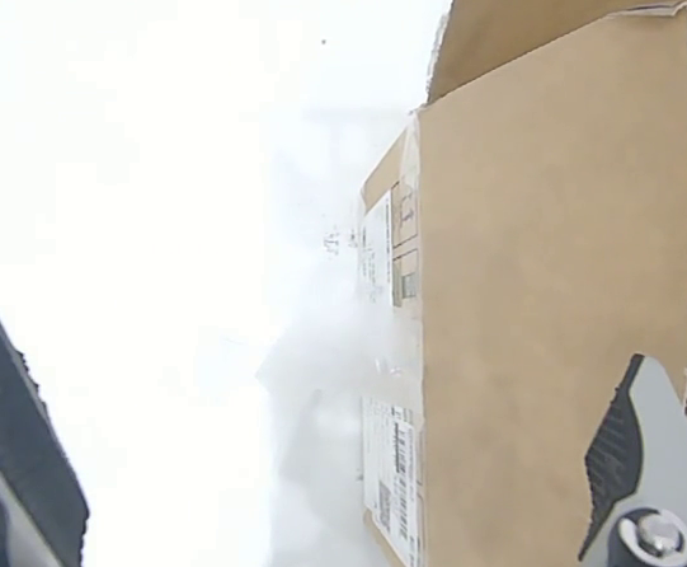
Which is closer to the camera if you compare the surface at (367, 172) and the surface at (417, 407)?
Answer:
surface at (417, 407)
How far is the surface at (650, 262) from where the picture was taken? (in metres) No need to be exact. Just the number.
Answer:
0.18
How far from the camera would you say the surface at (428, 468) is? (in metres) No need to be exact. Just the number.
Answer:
0.27
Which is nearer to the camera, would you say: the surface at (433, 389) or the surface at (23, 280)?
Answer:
surface at (433, 389)
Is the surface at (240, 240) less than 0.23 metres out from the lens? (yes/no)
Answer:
No.
